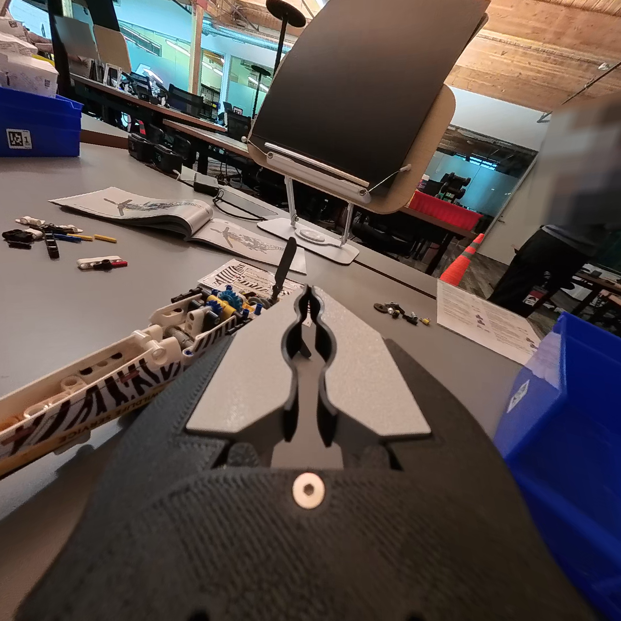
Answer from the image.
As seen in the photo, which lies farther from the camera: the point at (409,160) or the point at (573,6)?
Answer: the point at (573,6)
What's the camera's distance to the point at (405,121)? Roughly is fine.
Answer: ~44 cm
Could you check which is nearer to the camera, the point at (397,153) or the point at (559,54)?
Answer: the point at (397,153)
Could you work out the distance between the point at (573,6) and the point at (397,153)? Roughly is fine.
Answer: ~577 cm
